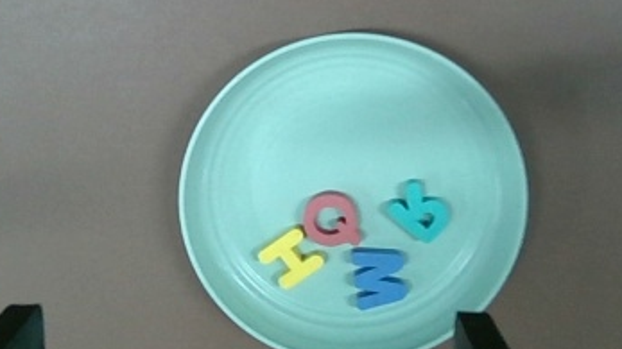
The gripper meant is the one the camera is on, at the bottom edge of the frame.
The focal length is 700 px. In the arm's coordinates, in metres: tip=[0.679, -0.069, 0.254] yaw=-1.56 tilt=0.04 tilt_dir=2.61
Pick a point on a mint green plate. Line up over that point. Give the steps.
Mint green plate: pixel (357, 115)
Where the gripper would land: (286, 134)
Gap right in the picture ≈ 0.043 m
Gap up in the picture ≈ 0.012 m
Picture right, in the arm's axes = (cos(yaw), sin(yaw)) = (cos(-1.56), sin(-1.56)) = (0.011, -1.000)
Picture up, in the arm's axes = (-sin(yaw), cos(yaw)) = (1.000, 0.011)
Move = gap right × picture right + gap up × picture up = 0.043 × (0.011, -1.000) + 0.012 × (1.000, 0.011) = (0.012, -0.043) m
Goal = tip + move = (0.679, -0.069) + (0.012, -0.043) = (0.691, -0.112) m
Length of the move = √(0.012² + (-0.043)²) = 0.045 m
Lined up before the move (within 0.02 m)? 0.045 ≥ 0.02, so no
